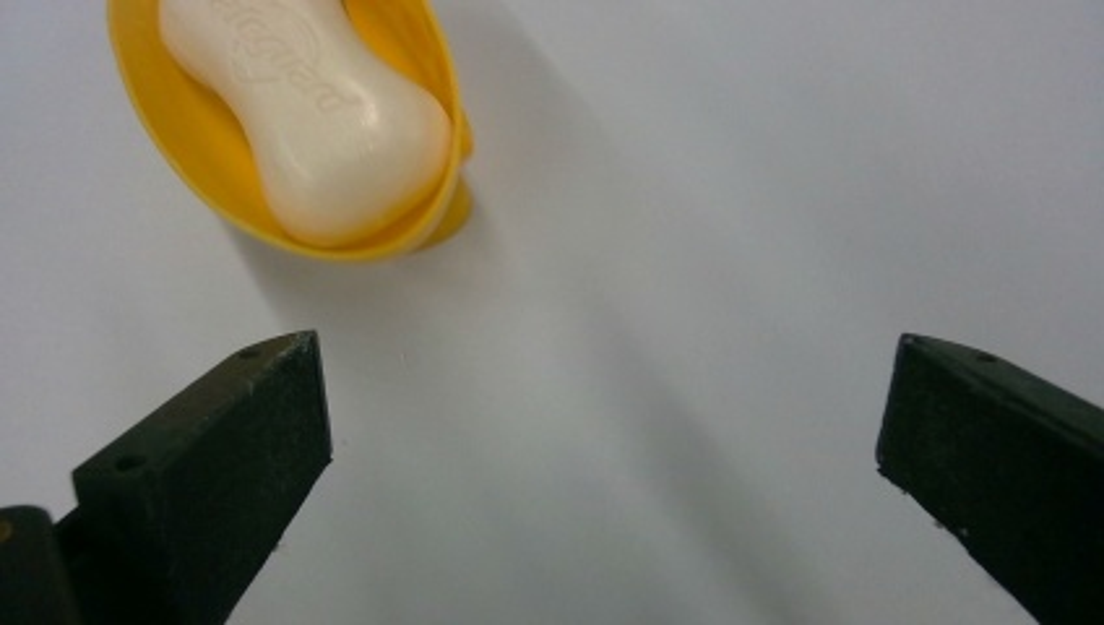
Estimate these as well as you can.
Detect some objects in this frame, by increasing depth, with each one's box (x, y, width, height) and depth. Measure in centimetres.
white soap bar: [159, 0, 291, 247], 13.1 cm
yellow soap dish: [107, 0, 367, 260], 14.2 cm

